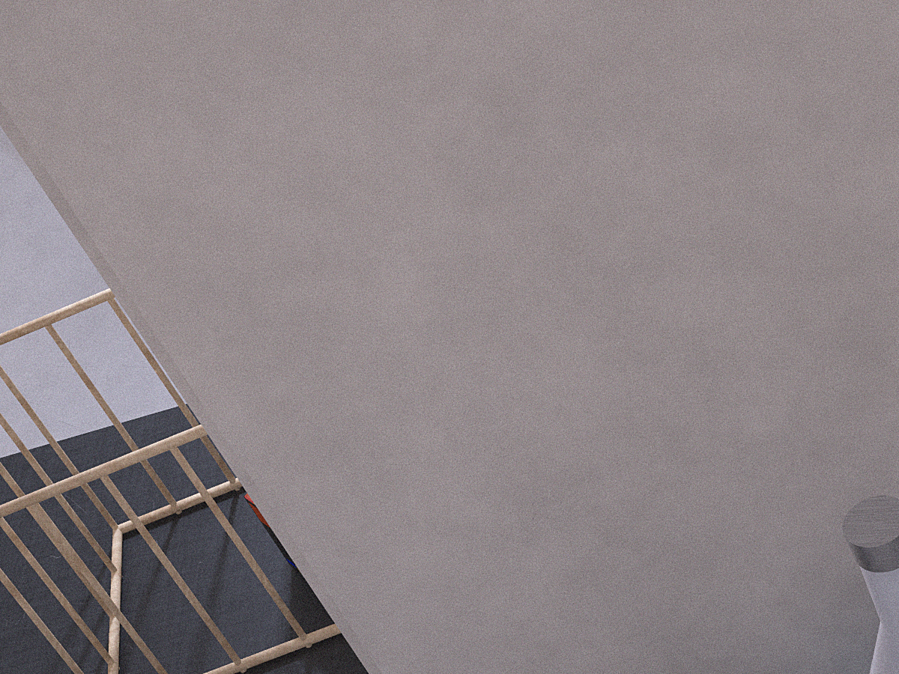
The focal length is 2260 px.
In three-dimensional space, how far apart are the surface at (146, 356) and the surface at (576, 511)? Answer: About 0.59 m, straight-line.
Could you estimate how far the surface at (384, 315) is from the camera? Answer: I'd estimate 1.01 m.
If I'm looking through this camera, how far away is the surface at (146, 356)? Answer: 1.60 m from the camera.
